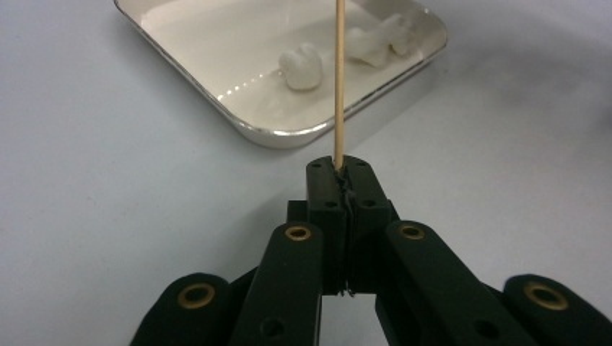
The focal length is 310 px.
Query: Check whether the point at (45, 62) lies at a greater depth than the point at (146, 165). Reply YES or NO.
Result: YES
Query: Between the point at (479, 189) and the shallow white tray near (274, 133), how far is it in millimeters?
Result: 100
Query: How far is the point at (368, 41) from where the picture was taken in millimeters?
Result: 184
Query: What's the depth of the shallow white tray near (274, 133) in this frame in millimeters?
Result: 131
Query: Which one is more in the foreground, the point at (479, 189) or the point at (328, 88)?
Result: point at (479, 189)
